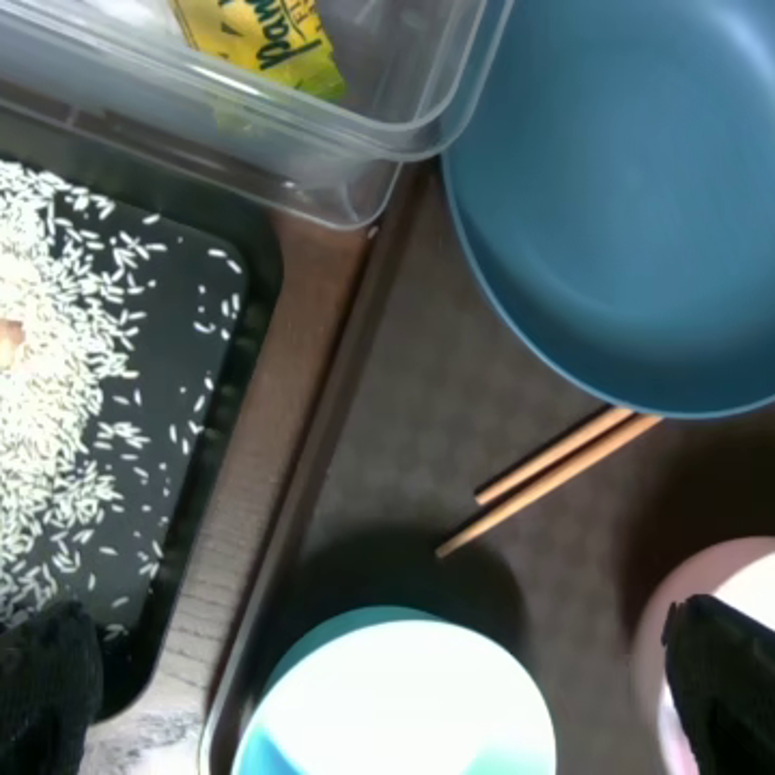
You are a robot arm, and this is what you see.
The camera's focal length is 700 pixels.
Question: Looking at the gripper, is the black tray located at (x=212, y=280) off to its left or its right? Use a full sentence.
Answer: Relative to the gripper, the black tray located at (x=212, y=280) is on the left.

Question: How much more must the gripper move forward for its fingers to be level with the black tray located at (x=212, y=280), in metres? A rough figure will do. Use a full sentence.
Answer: Along the tool axis, the black tray located at (x=212, y=280) sits beyond the tool tip by 0.19 metres.

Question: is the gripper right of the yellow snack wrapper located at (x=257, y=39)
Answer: Yes

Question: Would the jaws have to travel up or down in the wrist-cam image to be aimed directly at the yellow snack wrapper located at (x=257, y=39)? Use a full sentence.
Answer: To aim directly at the yellow snack wrapper located at (x=257, y=39), the end effector must shift, in its own camera frame, up.

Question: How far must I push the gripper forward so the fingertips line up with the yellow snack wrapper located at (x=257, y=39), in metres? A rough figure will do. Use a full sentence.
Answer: To be level with the yellow snack wrapper located at (x=257, y=39), the gripper must still advance 0.20 metres.

